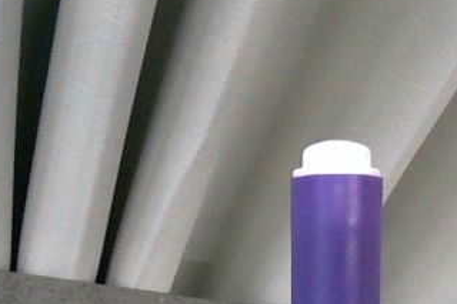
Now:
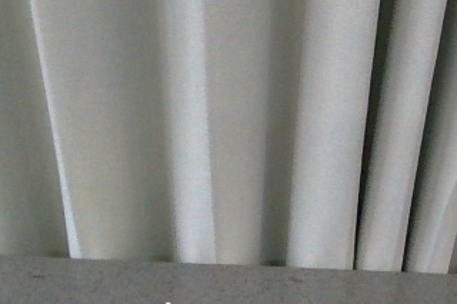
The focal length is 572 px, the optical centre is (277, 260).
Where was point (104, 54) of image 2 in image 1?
out of view
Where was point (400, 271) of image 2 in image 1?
[93, 282]
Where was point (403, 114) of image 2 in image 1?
[98, 13]
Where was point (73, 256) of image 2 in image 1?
out of view
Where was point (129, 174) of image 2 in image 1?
out of view
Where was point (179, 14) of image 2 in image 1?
out of view
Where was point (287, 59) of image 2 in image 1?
out of view
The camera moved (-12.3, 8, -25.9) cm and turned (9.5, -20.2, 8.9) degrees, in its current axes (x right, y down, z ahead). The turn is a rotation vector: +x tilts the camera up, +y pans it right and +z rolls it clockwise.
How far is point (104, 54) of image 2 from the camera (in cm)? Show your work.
Match in image 1: out of view, so can't triangulate
Depth by eye ≈ 55.1 cm
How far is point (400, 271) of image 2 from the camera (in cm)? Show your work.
Match in image 1: (93, 282)
Lens distortion: small
Without the rotation = (93, 282) rotated by (-9.5, 20.2, -8.9) degrees = (311, 388)
Disparity in y = 388 − 271 = 117 px
Pixels from centre = 388 − 260 = 128 px
Depth = (focal length × move down − pixels from centre × move ahead) ÷ disparity = (572 × 8 − 128 × (-25.9)) ÷ 117 = (4576 − (-3315.2)) ÷ 117 = 7891.2 ÷ 117 = 67.4 cm
